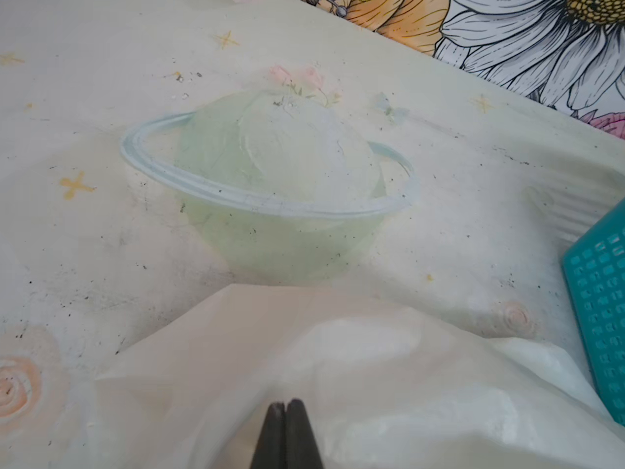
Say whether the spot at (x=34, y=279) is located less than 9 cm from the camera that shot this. no
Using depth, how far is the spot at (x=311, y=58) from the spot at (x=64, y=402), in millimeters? 378 mm
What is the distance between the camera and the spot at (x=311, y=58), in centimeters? 38.8 cm
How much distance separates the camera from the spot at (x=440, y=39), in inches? 18.7 in
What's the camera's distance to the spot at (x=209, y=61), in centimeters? 33.7 cm
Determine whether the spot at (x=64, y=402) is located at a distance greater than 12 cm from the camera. yes
